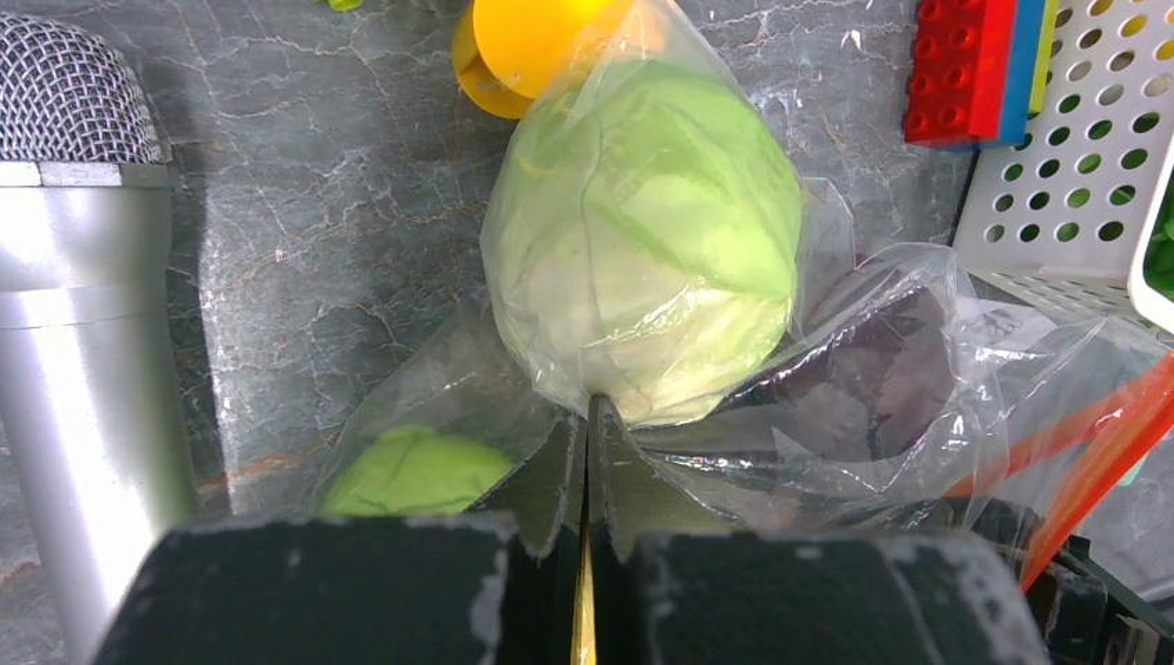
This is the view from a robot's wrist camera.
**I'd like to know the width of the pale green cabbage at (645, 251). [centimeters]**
8.3cm.

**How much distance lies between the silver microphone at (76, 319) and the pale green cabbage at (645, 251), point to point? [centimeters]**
12.5cm.

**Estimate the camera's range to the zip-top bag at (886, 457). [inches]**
9.6in.

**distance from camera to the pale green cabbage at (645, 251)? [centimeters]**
12.8cm.

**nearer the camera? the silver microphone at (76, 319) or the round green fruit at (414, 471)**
The silver microphone.

